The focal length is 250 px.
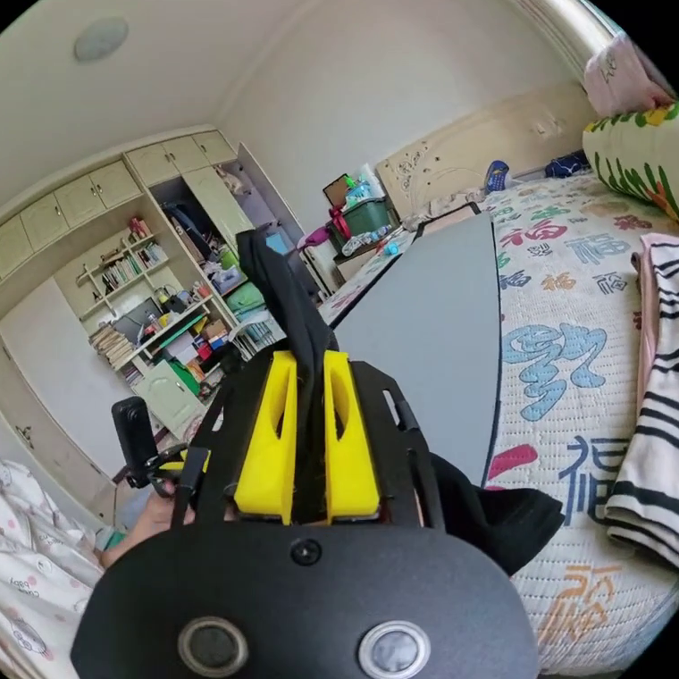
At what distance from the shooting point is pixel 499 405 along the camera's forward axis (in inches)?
8.66

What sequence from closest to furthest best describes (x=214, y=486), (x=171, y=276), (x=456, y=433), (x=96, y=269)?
1. (x=214, y=486)
2. (x=456, y=433)
3. (x=96, y=269)
4. (x=171, y=276)

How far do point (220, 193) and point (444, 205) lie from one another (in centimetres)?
214.2

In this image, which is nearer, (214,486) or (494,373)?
(214,486)

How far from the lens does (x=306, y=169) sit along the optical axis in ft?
7.231

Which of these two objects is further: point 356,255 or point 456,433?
point 356,255

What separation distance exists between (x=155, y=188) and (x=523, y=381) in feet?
9.350

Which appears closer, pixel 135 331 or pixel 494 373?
pixel 494 373

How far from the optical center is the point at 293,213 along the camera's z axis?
256.4 centimetres

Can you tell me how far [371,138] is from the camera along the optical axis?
5.767ft

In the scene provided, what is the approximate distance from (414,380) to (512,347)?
0.133 meters

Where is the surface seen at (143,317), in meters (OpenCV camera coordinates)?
(-1.849, -0.243, 1.924)

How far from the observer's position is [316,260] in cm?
224.5

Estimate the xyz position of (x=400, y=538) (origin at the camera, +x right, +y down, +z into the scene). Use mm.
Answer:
(15, 43, 45)

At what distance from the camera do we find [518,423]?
195 millimetres

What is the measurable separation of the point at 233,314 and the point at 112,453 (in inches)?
75.10

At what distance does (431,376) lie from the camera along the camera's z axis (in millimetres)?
309

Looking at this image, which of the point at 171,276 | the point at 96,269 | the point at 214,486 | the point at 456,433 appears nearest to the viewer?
the point at 214,486

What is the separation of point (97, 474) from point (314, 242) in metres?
3.150

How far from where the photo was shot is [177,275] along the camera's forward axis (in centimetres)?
222.5

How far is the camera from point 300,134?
6.589ft

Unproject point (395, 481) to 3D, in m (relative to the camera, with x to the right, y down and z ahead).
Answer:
(0.017, 0.039, 0.063)

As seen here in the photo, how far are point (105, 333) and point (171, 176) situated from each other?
1.626 metres
